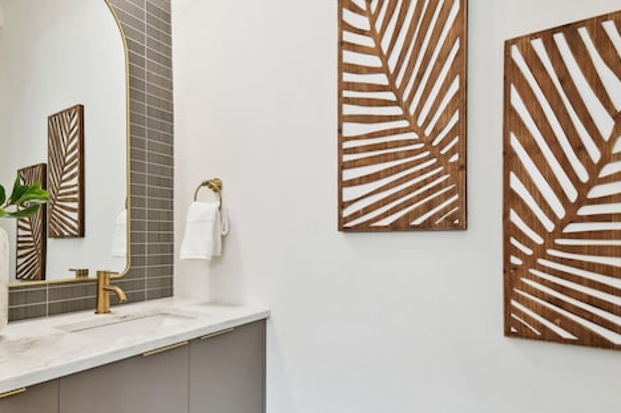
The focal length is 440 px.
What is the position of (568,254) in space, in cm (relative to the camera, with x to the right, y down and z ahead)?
(68, 13, 120)

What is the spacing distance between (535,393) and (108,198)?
163cm

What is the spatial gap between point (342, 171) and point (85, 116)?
40.6 inches

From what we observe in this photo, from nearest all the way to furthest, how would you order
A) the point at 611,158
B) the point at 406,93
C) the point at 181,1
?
the point at 611,158 < the point at 406,93 < the point at 181,1

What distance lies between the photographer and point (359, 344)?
4.96 feet

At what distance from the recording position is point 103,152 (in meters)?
1.73

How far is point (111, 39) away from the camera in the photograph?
179cm

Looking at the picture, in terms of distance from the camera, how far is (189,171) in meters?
1.98

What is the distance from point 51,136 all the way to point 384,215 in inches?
48.2

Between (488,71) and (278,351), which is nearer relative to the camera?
(488,71)

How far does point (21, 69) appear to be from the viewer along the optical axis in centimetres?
145

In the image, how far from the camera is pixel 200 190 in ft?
6.31

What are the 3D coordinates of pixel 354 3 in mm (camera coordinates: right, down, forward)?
(150, -711, 1557)

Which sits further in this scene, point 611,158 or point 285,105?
point 285,105

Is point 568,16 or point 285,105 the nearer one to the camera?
point 568,16

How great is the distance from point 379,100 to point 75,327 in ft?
4.18

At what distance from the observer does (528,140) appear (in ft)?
4.09

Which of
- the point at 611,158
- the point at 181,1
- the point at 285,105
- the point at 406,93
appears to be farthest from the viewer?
the point at 181,1

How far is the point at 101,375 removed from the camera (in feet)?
3.62

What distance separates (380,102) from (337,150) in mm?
222

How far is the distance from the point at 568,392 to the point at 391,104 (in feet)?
3.18

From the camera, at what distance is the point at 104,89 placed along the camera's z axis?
176 centimetres

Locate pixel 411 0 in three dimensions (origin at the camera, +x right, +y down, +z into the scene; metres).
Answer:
(0.32, -0.66, 1.44)
